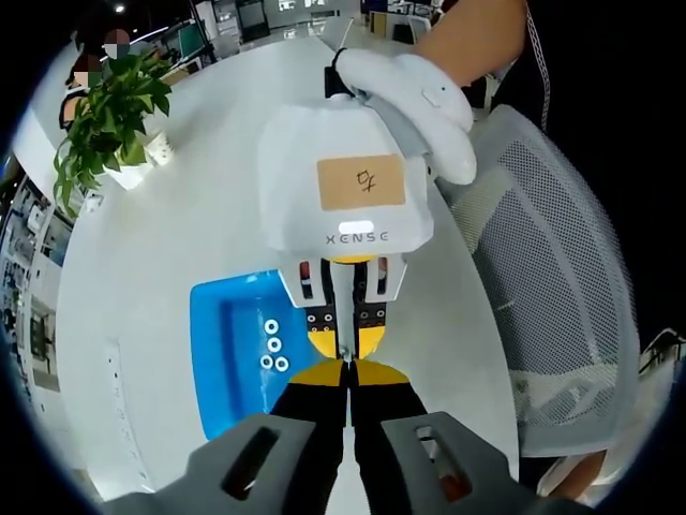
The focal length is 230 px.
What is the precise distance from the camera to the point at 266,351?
0.714ft

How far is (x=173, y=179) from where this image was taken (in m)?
0.347

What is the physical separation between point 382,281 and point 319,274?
44 mm

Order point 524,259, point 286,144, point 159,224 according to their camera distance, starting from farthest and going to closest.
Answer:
point 159,224
point 524,259
point 286,144

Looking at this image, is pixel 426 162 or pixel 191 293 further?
pixel 191 293

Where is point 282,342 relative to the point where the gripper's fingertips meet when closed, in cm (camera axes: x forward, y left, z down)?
(10.5, 7.2, 3.1)

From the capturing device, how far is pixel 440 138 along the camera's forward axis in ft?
0.198

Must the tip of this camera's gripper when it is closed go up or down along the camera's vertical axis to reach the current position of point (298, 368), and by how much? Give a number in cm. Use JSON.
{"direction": "down", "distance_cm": 5.6}

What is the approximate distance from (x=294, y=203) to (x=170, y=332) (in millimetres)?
296

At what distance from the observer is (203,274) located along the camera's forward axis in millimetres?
259

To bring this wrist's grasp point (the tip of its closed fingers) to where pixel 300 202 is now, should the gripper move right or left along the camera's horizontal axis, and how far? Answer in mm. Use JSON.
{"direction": "left", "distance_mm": 18}

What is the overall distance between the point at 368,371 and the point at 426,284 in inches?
6.76

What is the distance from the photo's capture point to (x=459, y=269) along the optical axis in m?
0.250

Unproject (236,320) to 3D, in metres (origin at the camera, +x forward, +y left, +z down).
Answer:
(0.232, 0.128, 0.072)

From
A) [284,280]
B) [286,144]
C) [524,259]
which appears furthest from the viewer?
[524,259]

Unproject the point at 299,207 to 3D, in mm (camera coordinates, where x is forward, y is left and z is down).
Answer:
(68, 15, -16)

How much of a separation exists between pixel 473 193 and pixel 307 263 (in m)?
0.262

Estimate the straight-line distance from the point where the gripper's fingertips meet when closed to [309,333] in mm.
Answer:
56

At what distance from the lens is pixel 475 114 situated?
1.547 metres

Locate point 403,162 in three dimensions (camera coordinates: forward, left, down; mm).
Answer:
(67, -18, -31)

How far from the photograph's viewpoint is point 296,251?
7.3 cm

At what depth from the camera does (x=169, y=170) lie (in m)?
0.363

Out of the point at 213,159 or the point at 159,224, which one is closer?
the point at 159,224

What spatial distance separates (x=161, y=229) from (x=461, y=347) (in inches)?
19.08

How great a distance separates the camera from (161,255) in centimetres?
27.4

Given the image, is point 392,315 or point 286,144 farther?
point 392,315

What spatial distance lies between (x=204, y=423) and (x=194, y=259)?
219 mm
